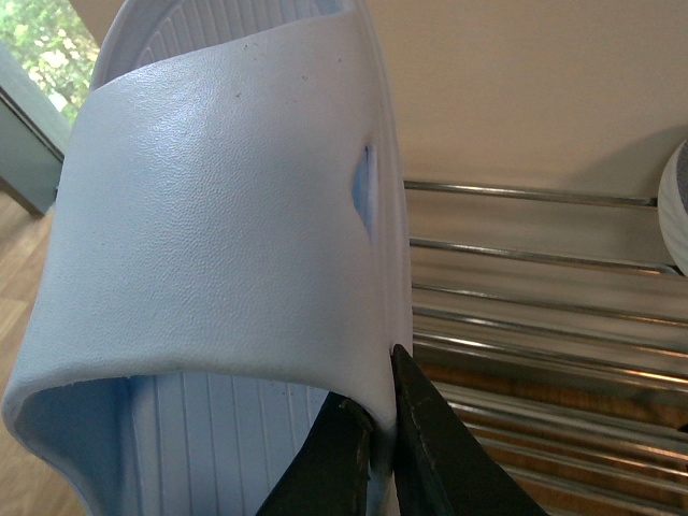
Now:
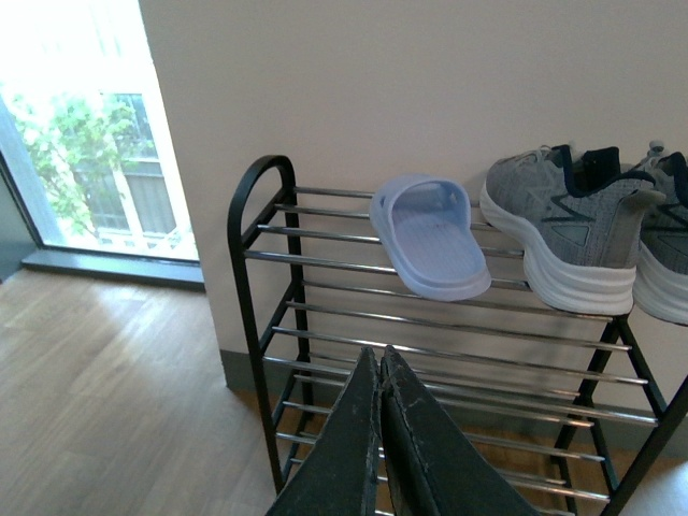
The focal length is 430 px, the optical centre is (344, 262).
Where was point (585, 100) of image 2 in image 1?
out of view
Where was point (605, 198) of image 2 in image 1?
out of view
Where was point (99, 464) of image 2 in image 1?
hidden
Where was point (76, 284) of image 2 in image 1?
hidden
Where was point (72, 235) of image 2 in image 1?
hidden
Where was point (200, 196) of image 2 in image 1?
hidden
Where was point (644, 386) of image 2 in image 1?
out of view
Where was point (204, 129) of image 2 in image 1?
hidden
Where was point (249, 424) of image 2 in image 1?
hidden
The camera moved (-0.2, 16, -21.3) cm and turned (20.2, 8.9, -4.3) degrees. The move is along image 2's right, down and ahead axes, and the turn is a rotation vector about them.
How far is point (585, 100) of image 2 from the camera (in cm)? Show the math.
Match in image 1: out of view, so can't triangulate
Depth by eye ≈ 49.2 cm
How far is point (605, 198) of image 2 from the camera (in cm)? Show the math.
Match in image 1: out of view, so can't triangulate
Depth by eye ≈ 31.4 cm
